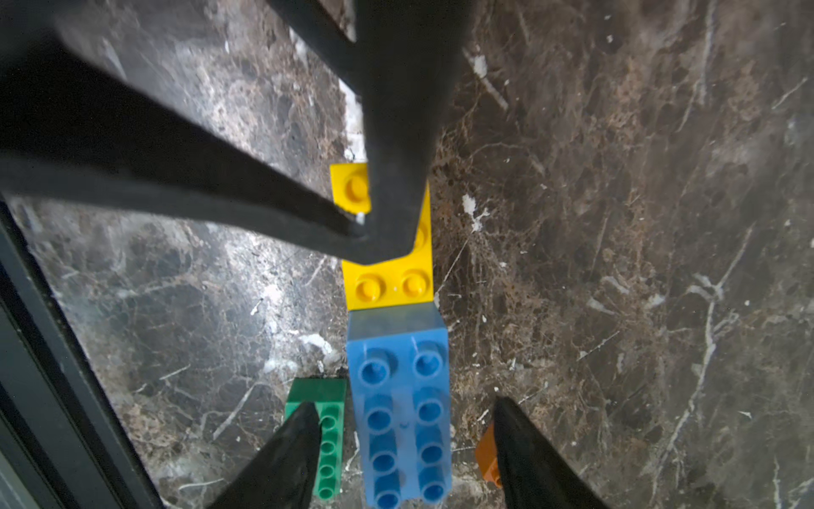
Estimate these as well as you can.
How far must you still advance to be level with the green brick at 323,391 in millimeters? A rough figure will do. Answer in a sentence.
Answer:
Depth-wise, along the approach, the green brick at 323,391 lies in front of the fingers by 51 mm.
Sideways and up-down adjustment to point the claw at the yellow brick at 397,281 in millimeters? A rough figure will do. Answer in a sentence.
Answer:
The horizontal and vertical correction to target the yellow brick at 397,281 is 4 mm left and 35 mm up.
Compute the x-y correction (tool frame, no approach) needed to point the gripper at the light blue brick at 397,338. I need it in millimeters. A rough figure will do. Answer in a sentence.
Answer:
In the wrist camera view, aligning the jaws with the light blue brick at 397,338 takes a move of 3 mm left and 27 mm up.
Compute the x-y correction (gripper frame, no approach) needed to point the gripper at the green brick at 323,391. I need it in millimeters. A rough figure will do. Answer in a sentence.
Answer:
The sideways and vertical offset from the gripper's axis to the green brick at 323,391 is 48 mm left and 51 mm down.
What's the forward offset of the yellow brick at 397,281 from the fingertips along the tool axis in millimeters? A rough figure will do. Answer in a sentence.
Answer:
Looking down the gripper's axis, the fingertips are behind the yellow brick at 397,281 by 24 mm.
